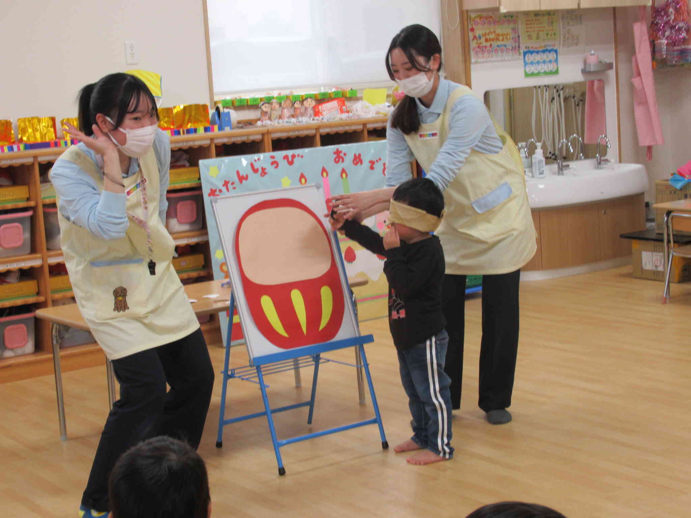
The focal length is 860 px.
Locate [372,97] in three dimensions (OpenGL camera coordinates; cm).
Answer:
(18, 111, -586)

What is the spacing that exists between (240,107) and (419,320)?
2.99 meters

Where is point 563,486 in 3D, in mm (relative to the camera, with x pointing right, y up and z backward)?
(701, -731, -2756)

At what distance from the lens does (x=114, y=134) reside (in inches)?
101

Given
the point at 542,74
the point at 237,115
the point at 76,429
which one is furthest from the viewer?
the point at 542,74

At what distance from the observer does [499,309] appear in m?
3.31

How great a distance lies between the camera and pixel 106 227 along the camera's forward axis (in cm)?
247

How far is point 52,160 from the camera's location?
15.3ft

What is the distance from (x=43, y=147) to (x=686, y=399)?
11.2ft

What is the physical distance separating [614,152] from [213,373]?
5.02 meters

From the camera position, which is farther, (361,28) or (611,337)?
(361,28)

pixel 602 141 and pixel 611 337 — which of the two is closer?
pixel 611 337

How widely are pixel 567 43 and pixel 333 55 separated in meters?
2.03

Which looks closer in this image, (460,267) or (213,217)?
(460,267)

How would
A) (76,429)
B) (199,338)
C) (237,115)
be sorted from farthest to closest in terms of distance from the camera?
1. (237,115)
2. (76,429)
3. (199,338)

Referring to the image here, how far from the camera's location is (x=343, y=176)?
17.4 ft

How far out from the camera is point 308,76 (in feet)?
18.9

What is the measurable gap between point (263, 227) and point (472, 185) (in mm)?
808

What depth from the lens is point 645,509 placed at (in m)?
2.56

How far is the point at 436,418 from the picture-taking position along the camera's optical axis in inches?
119

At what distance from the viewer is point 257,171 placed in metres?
5.06

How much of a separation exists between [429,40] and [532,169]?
3.53 m

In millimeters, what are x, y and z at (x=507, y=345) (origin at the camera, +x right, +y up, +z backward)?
(627, -334, -3322)
